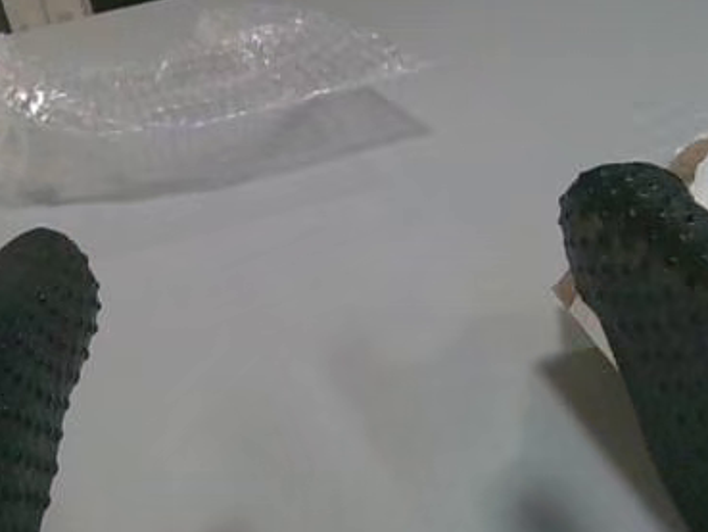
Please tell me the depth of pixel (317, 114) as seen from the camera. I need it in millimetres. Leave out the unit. 329
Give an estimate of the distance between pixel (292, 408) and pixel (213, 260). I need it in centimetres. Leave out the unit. 7.5
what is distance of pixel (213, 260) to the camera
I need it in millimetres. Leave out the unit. 255
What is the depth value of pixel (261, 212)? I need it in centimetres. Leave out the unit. 27.5
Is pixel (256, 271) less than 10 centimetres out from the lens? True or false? false
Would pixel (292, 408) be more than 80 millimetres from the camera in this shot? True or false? true
